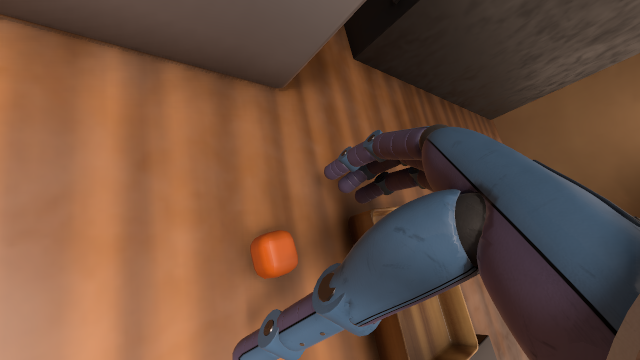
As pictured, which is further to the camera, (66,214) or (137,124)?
(137,124)

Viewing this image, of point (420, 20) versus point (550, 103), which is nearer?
point (420, 20)

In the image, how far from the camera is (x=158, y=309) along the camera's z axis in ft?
0.543

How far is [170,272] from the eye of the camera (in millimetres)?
176

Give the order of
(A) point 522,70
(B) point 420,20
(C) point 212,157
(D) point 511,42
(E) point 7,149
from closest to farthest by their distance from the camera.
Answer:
(E) point 7,149 → (C) point 212,157 → (B) point 420,20 → (D) point 511,42 → (A) point 522,70

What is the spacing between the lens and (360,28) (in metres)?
0.402

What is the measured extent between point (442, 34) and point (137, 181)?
0.429 meters

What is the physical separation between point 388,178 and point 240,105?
0.491ft

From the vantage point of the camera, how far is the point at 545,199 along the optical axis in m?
0.067

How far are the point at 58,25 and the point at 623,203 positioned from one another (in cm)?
164.2

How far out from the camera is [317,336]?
4.30 inches

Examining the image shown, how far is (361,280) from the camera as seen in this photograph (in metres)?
0.092

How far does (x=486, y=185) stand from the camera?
0.080m

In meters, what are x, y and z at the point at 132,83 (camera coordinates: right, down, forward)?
(-0.137, -0.070, 0.199)

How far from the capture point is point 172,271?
17.7 centimetres

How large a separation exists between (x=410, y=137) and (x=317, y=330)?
99 millimetres

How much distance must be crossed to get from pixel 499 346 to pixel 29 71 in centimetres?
59.3

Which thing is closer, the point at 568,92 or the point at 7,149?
the point at 7,149

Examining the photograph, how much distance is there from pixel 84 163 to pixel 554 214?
8.78 inches

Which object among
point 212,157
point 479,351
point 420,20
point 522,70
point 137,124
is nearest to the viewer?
point 137,124

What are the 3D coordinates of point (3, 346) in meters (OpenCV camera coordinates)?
(-0.145, 0.076, 0.125)

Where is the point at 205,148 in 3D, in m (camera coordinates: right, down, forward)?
(-0.091, -0.025, 0.218)

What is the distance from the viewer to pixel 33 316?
13.4 centimetres
